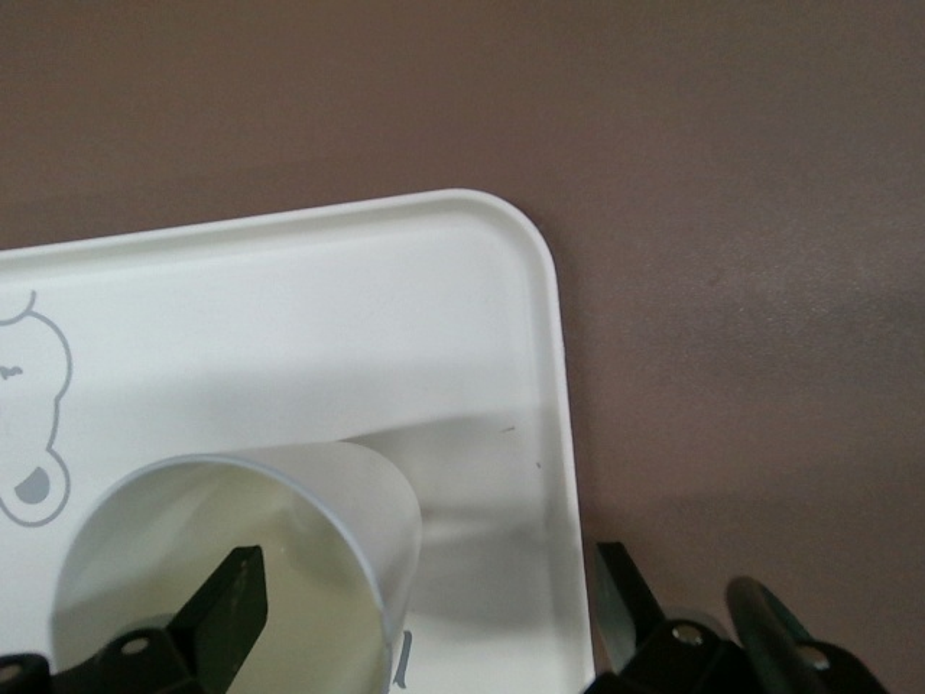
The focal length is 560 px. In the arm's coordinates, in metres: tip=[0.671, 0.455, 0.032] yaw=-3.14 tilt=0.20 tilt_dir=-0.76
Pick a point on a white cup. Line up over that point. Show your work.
White cup: at (311, 593)
Going straight down, the gripper lands at: (429, 553)
Offset right in the image ≈ -0.046 m
Offset up in the image ≈ -0.023 m
Image right, in the arm's axes = (cos(yaw), sin(yaw)) = (cos(-3.14), sin(-3.14)) = (-1.000, -0.002)
Image up, in the arm's axes = (-sin(yaw), cos(yaw)) = (0.002, -1.000)
Move = offset right * image right + offset up * image up = -0.046 * (-1.000, -0.002) + (-0.023) * (0.002, -1.000) = (0.046, 0.023) m
Target = tip + move = (0.671, 0.455) + (0.046, 0.023) = (0.717, 0.478) m
Distance to move = sqrt(0.046^2 + 0.023^2) = 0.051 m
Lined up before the move (within 0.02 m)? 0.051 >= 0.02, so no
